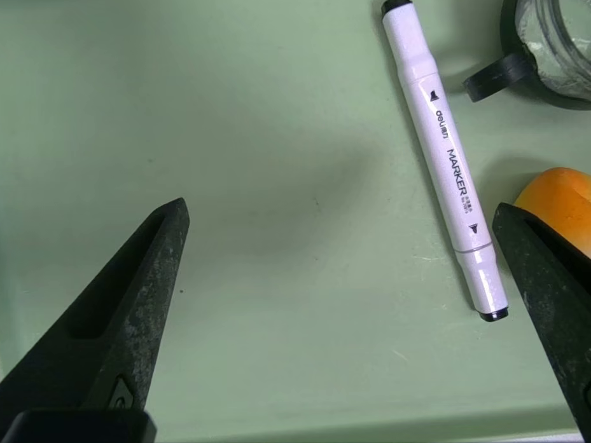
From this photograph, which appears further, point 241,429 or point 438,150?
point 241,429

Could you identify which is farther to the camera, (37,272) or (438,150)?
(37,272)

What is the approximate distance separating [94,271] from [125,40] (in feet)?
0.364

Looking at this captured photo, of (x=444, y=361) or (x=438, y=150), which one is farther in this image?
(x=444, y=361)

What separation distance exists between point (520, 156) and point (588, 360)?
0.453 feet

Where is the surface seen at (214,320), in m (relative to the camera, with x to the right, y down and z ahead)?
(-0.040, 0.049, 0.204)

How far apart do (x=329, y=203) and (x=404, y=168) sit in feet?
0.129

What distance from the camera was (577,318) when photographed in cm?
8.1

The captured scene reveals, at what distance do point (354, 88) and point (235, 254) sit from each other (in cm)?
9.7

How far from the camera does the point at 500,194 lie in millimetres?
195

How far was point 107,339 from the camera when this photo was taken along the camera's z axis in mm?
74

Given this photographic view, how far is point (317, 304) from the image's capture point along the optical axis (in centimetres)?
20.2

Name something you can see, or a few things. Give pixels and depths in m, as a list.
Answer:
- marker (442, 154): 0.180 m

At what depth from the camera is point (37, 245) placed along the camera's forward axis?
0.663ft

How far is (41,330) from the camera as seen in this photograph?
20.6 centimetres

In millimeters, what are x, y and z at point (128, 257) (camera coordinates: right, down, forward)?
(-39, 8, 96)

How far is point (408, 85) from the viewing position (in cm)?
18.1

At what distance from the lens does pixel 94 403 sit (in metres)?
0.066
